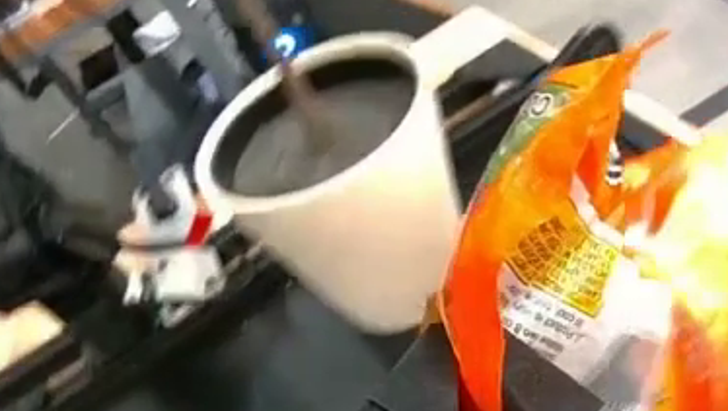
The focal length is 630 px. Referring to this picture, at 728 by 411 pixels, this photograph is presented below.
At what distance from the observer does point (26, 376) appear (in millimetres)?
480

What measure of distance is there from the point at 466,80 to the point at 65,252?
306mm

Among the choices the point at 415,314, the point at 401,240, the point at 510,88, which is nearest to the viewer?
the point at 401,240

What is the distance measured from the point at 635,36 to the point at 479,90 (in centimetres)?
164.1

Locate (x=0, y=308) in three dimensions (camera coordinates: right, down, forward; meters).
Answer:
(-0.221, 0.064, 0.403)

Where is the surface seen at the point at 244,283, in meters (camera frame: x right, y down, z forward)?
(-0.084, 0.056, 0.462)

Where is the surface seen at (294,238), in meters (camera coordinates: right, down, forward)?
(-0.033, 0.016, 0.312)

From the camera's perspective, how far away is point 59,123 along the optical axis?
1.390 metres

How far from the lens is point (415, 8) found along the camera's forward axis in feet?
8.366

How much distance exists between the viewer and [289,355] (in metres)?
0.411

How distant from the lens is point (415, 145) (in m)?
0.305

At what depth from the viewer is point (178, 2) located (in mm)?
1409

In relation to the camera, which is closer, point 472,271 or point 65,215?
point 472,271

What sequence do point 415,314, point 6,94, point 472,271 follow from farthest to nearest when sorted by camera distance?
point 6,94, point 415,314, point 472,271

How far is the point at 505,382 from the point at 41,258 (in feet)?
1.197

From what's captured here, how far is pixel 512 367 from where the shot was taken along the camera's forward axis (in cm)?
8.4

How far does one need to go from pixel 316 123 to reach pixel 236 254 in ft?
0.572

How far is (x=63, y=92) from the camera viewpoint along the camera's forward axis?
137.5cm

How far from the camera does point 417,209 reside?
328mm

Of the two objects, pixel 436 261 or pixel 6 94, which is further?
pixel 6 94

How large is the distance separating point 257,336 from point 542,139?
361 mm

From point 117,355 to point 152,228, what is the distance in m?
0.118

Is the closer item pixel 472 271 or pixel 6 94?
pixel 472 271
